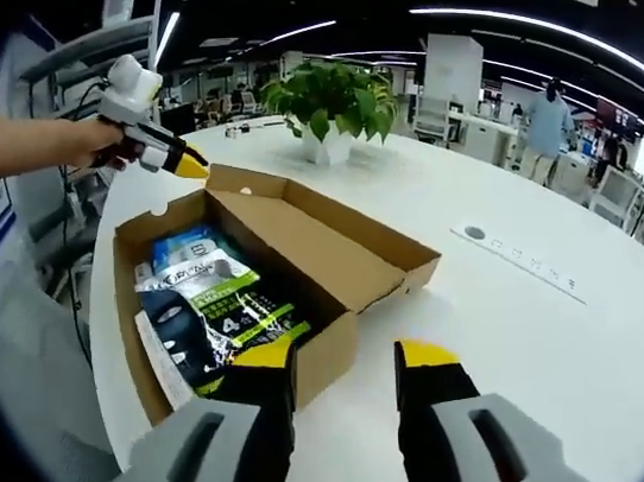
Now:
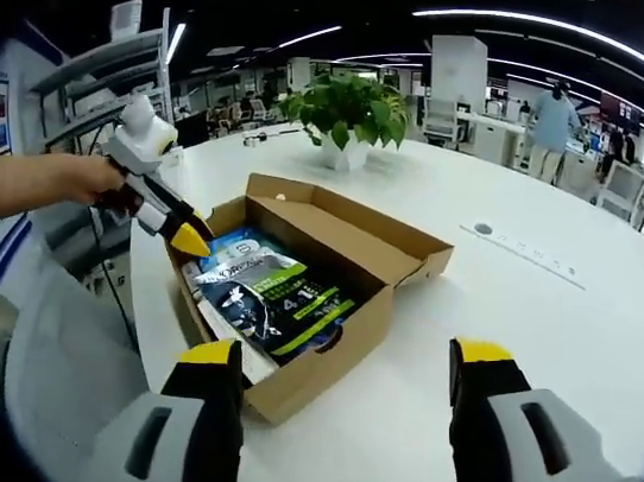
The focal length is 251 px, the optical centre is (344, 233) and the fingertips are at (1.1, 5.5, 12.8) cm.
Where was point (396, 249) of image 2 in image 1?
[372, 255]
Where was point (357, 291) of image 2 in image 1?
[314, 312]
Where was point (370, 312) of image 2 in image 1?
[327, 341]
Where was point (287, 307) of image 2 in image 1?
[226, 329]
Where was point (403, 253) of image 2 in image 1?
[381, 260]
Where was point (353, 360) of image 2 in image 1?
[309, 395]
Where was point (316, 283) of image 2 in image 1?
[267, 298]
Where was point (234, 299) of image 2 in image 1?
[171, 314]
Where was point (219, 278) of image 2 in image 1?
[161, 285]
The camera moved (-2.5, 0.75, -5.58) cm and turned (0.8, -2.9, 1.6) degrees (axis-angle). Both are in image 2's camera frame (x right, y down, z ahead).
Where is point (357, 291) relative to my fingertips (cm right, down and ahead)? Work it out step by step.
Same point in image 1: (314, 312)
Lens distortion: small
With the camera's turn undone = (314, 312) rotated by (-0.8, 2.9, -1.6) degrees = (329, 316)
Parallax in x = 329 - 357 = -28 px
Pixels from centre = 329 - 344 = -15 px
Depth = (focal length * move right - pixels from centre * move ahead) / parallax = (251 * (-2.5) - (-15) * (-5.58)) / (-28) = (-627.5 - 83.7) / (-28) = -711.2 / (-28) = 25.4 cm
Right of the camera = (x - centre x) * depth / focal length = (357 - 344) * 25.4 / 251 = 1.3 cm
Down from the camera = (y - centre y) * depth / focal length = (291 - 233) * 25.4 / 251 = 5.9 cm
From the fingertips = (right, down, depth) - fingertips = (1.3, 5.9, 25.4) - (1.1, 5.5, 12.8) = (0.2, 0.4, 12.6) cm
Between the fingers? no
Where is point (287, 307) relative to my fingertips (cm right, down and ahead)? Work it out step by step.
Same point in image 1: (226, 329)
Lens distortion: too large to triangulate
Estimated depth ~ 22.6 cm
Right of the camera ~ -5.4 cm
Down from the camera ~ 7.0 cm
From the fingertips = (right, down, depth) - fingertips = (-5.4, 7.0, 22.6) - (1.1, 5.5, 12.8) = (-6.5, 1.5, 9.8) cm
Between the fingers? no
